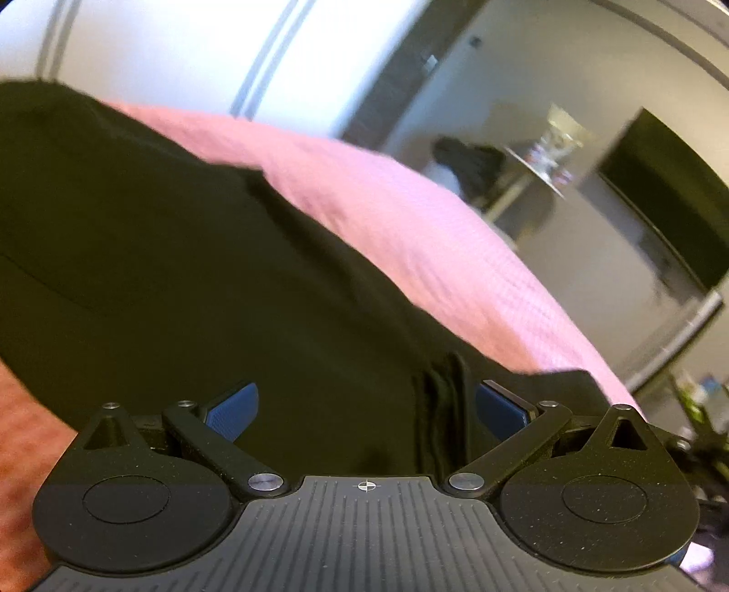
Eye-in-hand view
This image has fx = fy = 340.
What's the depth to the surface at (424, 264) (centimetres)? 47.6 centimetres
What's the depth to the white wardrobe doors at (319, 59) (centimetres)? 120.1 centimetres
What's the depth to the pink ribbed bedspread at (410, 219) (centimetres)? 58.6 centimetres
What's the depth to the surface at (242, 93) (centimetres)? 115.7 centimetres
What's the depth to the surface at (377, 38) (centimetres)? 122.5 centimetres
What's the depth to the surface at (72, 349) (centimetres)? 15.8 centimetres
